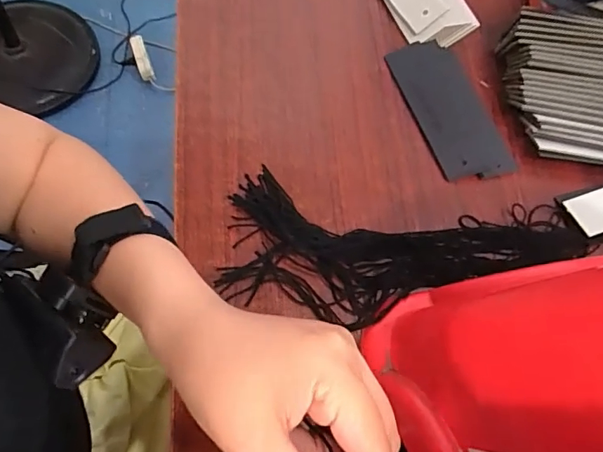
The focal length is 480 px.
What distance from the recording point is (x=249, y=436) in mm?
174

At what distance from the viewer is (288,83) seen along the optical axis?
0.394 meters

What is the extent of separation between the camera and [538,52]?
0.401 meters

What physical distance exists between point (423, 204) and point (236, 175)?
14.4cm

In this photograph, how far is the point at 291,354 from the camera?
176mm

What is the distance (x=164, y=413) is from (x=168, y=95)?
1019 millimetres

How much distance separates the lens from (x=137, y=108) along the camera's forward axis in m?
1.259

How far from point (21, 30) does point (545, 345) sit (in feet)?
4.857

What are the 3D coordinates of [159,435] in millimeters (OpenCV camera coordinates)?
(-133, 197, 441)

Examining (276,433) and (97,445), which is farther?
(97,445)

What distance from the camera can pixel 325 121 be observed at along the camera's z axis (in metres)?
0.384

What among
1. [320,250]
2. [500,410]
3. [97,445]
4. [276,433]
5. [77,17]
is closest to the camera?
[276,433]

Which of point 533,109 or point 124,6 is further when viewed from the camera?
point 124,6

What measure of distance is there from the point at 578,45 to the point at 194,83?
0.316 metres

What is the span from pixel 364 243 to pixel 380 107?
0.123 m

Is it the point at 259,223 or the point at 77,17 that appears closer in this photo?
the point at 259,223

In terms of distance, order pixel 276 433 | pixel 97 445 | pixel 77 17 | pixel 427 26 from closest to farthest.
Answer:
pixel 276 433, pixel 97 445, pixel 427 26, pixel 77 17

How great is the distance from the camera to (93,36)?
1.317m

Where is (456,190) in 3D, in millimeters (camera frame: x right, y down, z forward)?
(119, -27, 381)

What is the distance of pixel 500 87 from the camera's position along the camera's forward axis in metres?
0.433

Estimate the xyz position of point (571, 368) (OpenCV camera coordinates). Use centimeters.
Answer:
(9.9, 5.3, 18.6)

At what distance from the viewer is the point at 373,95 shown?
15.86 inches

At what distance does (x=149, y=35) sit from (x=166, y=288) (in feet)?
4.402
